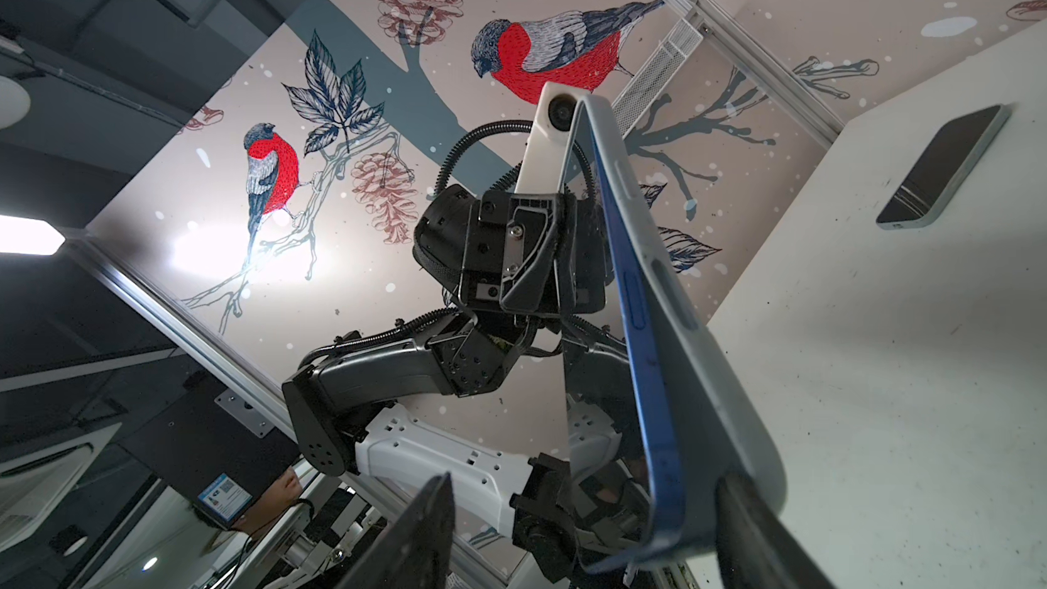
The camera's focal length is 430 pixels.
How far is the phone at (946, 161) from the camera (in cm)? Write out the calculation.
Real span ≈ 15.4 cm
Opposite edges: (899, 228), (983, 109)
Span in the image = √((983 - 899)² + (228 - 109)²) = 146 px
Depth = focal length × real span / span in the image = 430 × 15.4 / 146 = 45.4 cm
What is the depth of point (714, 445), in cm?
8.5
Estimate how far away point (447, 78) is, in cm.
81.2
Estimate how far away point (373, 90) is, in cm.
79.6
